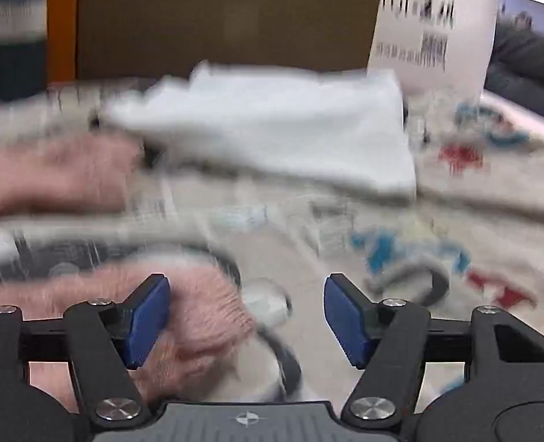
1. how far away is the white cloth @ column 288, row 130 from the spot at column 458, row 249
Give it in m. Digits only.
0.153
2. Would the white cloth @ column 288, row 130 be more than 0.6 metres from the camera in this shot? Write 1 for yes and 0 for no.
0
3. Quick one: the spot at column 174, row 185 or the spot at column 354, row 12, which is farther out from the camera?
spot at column 354, row 12
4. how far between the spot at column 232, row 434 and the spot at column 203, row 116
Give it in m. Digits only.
0.280
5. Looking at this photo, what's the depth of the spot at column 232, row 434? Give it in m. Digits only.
0.055
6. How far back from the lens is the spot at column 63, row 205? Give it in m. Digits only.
0.230
